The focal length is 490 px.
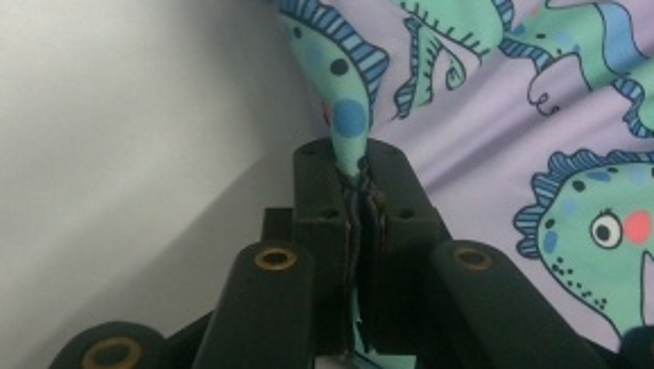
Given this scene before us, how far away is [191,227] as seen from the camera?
10.6cm

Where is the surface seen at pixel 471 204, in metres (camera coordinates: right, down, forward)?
(0.038, 0.005, 0.131)

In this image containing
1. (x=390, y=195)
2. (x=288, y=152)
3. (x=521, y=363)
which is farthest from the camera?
(x=288, y=152)

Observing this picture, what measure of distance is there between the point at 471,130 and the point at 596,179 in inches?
1.80

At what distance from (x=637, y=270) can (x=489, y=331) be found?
125 mm

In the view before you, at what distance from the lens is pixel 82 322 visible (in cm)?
9.4

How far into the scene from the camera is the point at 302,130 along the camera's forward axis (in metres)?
0.11

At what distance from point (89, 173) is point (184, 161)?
0.02 metres

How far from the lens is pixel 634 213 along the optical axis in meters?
0.15

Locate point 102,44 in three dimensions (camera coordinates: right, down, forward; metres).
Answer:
(-0.051, -0.032, 0.108)

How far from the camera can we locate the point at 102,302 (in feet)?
0.32

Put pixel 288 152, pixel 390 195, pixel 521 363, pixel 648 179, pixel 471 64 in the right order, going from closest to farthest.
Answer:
pixel 521 363 < pixel 390 195 < pixel 288 152 < pixel 471 64 < pixel 648 179

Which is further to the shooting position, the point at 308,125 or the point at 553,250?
the point at 553,250

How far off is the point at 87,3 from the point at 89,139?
3.3 centimetres

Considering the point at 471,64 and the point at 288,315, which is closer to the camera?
the point at 288,315

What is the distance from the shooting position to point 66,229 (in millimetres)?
97

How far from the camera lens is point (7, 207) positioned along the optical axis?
94mm

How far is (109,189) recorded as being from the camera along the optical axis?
3.98 inches

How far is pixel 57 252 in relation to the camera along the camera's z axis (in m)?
0.10

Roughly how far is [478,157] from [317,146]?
51 millimetres

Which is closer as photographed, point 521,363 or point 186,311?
point 521,363

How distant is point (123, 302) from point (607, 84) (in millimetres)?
156

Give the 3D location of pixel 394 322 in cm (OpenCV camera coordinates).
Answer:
(1.1, 2.3, 8.3)
